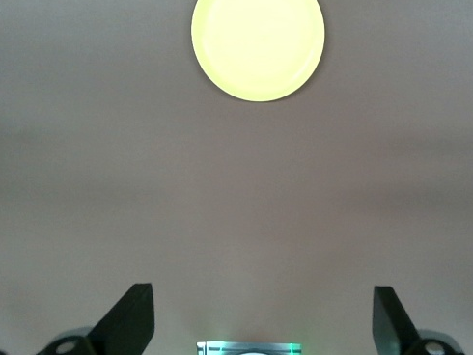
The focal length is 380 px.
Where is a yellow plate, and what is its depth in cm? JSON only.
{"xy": [258, 20], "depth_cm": 52.9}
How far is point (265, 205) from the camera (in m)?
0.609
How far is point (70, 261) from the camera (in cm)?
63.1
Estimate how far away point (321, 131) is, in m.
0.577
